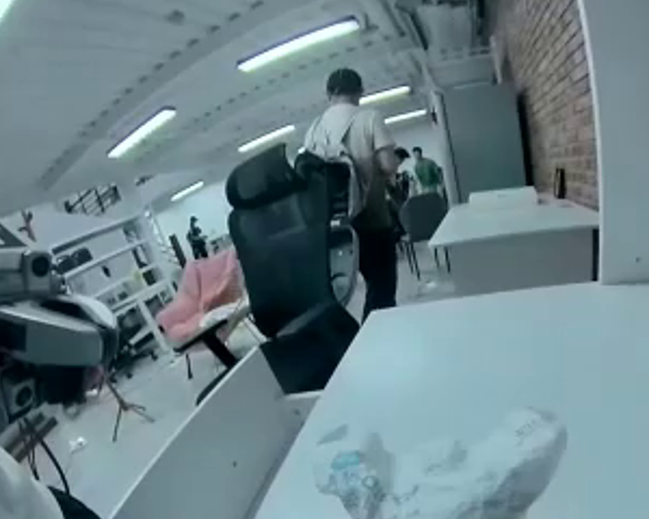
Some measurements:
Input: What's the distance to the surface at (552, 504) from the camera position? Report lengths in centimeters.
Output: 12 centimeters.
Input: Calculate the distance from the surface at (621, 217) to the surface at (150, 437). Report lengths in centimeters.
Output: 274 centimeters.
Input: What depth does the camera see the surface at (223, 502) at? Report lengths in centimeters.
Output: 41 centimeters.
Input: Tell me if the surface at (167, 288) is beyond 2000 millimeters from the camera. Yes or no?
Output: Yes.
